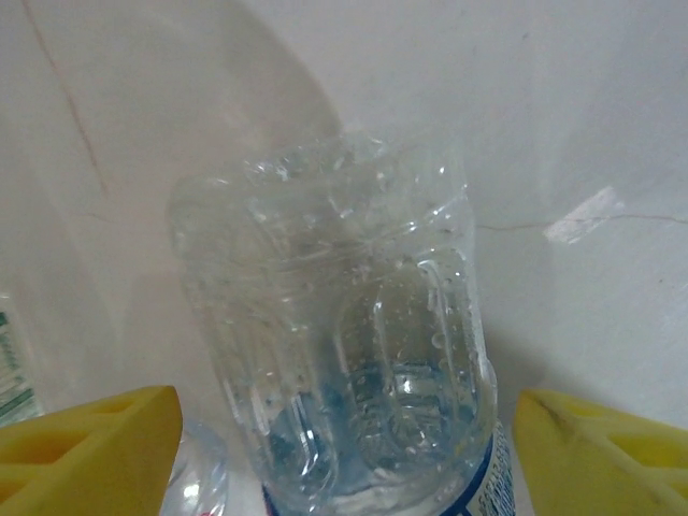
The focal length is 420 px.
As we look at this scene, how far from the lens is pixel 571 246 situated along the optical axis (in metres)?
0.115

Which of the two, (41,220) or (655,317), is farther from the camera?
(41,220)

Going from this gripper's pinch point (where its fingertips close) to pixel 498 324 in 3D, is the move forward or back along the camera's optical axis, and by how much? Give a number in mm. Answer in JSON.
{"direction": "forward", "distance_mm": 33}

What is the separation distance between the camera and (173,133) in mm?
122

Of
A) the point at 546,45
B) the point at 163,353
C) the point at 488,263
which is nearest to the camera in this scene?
the point at 546,45

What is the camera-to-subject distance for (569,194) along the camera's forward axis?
111 millimetres

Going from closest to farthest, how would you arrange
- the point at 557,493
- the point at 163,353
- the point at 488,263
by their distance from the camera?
the point at 557,493
the point at 488,263
the point at 163,353

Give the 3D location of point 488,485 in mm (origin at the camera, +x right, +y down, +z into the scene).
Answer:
(33, 52, 95)

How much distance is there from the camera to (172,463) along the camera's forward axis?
9.2 centimetres

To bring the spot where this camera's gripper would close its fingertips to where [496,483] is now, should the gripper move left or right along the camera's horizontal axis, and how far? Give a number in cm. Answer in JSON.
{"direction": "right", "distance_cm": 3.4}

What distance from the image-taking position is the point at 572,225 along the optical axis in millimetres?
113

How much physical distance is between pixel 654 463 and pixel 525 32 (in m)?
0.094

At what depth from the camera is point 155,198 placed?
131 mm

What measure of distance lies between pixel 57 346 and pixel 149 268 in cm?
5.7

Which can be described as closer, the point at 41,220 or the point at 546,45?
the point at 546,45

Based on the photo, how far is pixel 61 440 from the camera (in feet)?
0.234

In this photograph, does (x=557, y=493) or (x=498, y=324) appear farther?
(x=498, y=324)

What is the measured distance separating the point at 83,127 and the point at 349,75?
0.082m

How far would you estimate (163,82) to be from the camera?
0.118m

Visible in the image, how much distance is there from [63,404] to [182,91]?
0.136 metres

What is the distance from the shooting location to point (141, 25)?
11.3 centimetres

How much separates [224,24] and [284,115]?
0.028 metres

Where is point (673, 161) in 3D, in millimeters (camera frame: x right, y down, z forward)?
(83, -24, 104)

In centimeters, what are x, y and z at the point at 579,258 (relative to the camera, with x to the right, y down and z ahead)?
(6.6, 0.0, 11.6)

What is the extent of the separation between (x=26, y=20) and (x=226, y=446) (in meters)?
0.153

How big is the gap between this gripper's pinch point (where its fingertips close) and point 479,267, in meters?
0.057

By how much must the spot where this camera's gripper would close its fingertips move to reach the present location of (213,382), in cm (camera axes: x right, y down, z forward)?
(-4.8, 1.1, 5.8)
